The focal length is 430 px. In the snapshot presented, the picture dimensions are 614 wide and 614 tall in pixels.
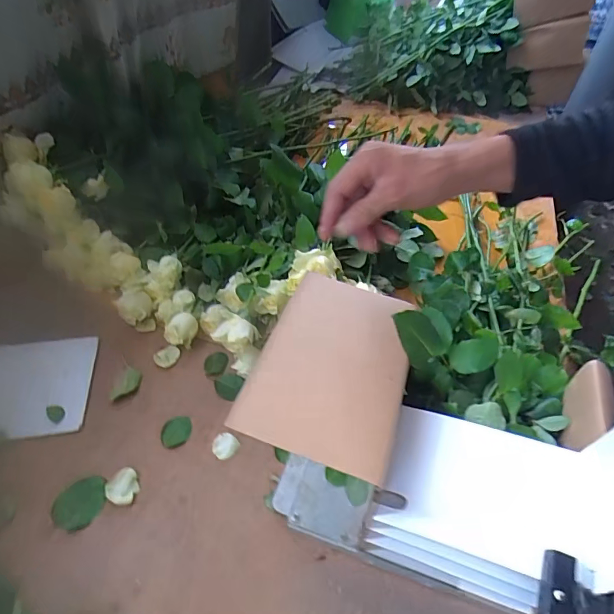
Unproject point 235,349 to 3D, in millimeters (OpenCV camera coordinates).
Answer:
(-97, 57, 584)

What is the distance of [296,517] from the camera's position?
0.47 metres

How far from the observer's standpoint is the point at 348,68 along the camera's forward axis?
1.33m

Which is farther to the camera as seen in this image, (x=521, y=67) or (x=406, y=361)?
(x=521, y=67)

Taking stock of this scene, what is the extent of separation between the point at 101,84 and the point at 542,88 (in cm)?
124.4

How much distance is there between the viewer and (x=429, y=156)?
378 mm

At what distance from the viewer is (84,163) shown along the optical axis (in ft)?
2.27

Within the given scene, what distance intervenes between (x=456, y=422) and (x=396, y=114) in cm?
105.0

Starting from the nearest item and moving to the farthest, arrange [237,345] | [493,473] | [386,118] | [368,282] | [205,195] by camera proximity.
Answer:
[493,473]
[237,345]
[368,282]
[205,195]
[386,118]

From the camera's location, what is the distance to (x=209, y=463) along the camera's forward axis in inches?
21.09

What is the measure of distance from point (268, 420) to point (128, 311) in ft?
1.24

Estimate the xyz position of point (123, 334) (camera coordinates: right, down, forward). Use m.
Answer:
(-0.283, 0.042, 0.664)

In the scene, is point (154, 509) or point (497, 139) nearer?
point (497, 139)

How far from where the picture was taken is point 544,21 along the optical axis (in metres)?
1.20

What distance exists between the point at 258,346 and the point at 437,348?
254 mm

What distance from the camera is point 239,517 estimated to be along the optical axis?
1.624 ft

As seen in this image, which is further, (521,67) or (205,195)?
(521,67)

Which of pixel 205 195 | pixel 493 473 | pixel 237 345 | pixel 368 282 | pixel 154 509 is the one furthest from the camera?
pixel 205 195

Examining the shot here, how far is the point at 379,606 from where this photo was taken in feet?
1.44

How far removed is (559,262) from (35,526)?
2.746 feet

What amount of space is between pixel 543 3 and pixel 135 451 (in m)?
1.46

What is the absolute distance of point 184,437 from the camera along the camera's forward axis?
1.820 ft

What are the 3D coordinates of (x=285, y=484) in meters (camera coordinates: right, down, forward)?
(-0.025, 0.209, 0.508)
